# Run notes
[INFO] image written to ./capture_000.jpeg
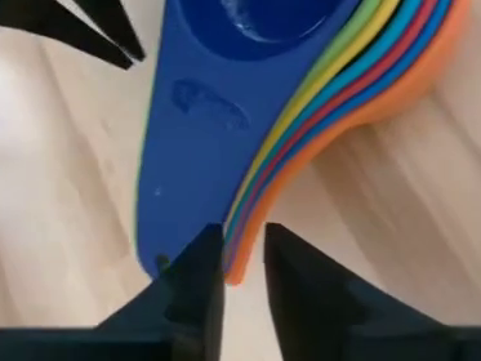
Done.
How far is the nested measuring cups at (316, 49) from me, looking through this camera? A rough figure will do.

9 centimeters

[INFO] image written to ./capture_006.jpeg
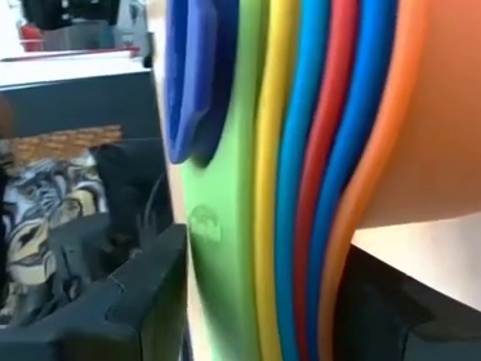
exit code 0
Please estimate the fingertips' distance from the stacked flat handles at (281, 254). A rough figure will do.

4 centimeters

